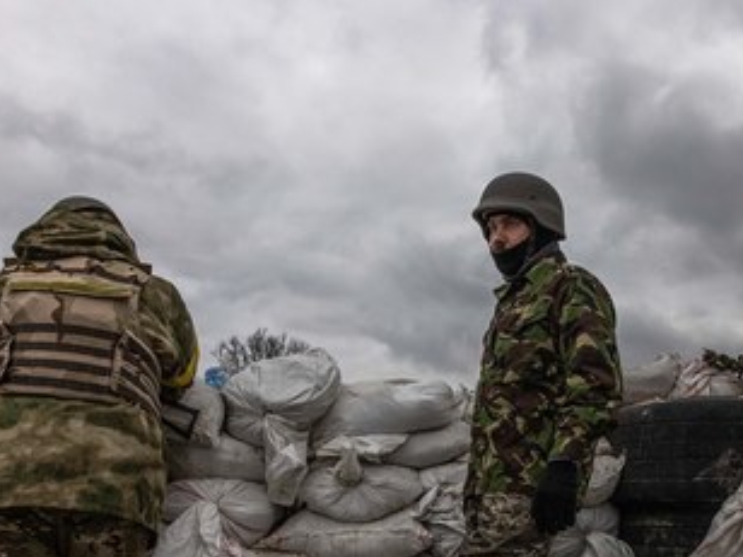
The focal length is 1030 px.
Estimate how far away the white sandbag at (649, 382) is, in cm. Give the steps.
Edge pixels: (623, 383), (681, 371)
Physical span ≈ 26.9 cm
Span in the image = √((681 − 623)² + (383 − 371)²) = 59 px
Distance = focal length × physical span ÷ span in the image = 1030 × 26.9 ÷ 59 = 469.6 cm
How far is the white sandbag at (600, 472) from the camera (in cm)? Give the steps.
Edge pixels: (608, 439), (588, 507)
Physical span ≈ 25.5 cm
Span in the image = √((608 − 588)² + (507 − 439)²) = 71 px
Distance = focal length × physical span ÷ span in the image = 1030 × 25.5 ÷ 71 = 369.9 cm
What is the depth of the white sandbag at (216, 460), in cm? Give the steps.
Edge pixels: (169, 457), (263, 458)
Physical span ≈ 29.7 cm
Span in the image = √((263 − 169)² + (458 − 457)²) = 94 px
Distance = focal length × physical span ÷ span in the image = 1030 × 29.7 ÷ 94 = 325.4 cm
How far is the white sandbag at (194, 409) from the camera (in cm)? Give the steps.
Edge pixels: (201, 379), (201, 447)
Physical span ≈ 20.8 cm
Span in the image = 447 − 379 = 68 px
Distance = focal length × physical span ÷ span in the image = 1030 × 20.8 ÷ 68 = 315.1 cm
